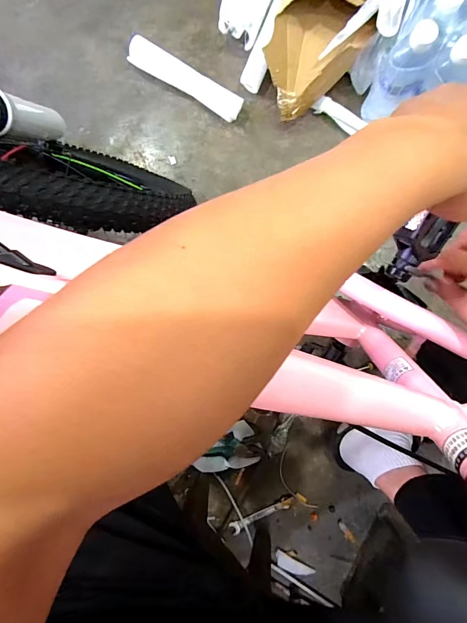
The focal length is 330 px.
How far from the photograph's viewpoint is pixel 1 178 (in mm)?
319

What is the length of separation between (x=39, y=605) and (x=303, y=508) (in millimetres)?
688

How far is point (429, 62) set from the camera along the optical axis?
0.51m

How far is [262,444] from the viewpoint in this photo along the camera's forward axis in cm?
68.8

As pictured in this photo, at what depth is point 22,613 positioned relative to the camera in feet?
0.32

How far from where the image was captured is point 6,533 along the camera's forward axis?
0.305ft

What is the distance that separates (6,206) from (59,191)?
1.98 inches

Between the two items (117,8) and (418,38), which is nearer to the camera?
(418,38)

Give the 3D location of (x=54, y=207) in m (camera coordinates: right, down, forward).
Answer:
(-0.182, -0.106, 0.340)

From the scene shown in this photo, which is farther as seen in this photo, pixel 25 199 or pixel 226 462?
pixel 226 462

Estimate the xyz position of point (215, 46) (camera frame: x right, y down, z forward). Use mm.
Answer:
(-37, -561, 707)

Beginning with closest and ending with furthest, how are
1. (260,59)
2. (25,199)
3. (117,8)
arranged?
(25,199)
(260,59)
(117,8)

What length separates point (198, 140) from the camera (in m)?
0.72

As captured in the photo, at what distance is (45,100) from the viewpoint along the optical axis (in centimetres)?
70.2

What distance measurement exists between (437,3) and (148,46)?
1.707 feet

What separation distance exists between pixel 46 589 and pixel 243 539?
72.6 cm

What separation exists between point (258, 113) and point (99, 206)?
1.636 feet

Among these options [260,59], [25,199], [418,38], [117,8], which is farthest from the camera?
[117,8]

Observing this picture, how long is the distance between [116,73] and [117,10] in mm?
155

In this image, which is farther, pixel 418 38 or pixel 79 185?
pixel 418 38

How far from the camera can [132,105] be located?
72.2 centimetres

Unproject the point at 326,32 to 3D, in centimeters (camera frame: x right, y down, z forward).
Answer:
(18.3, -54.6, 65.6)

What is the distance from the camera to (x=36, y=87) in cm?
70.8
